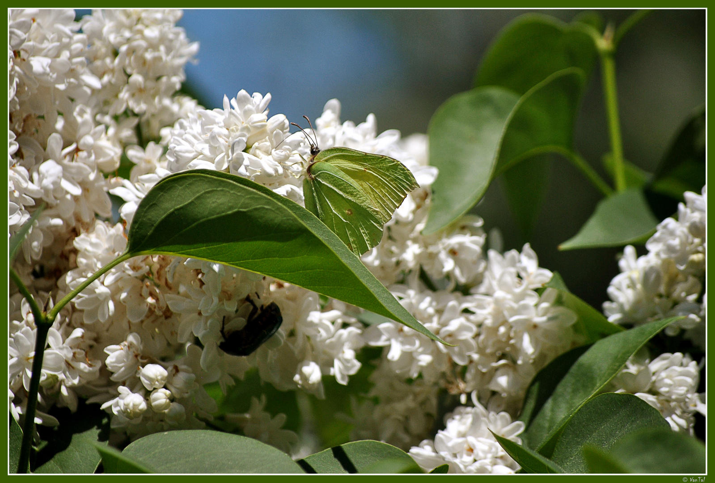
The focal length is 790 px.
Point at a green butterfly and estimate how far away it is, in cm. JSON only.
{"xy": [354, 192], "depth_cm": 20.1}
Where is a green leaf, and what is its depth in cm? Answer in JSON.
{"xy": [256, 238], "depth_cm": 15.9}
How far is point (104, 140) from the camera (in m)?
0.20
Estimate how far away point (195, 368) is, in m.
0.18
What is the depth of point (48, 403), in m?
0.19
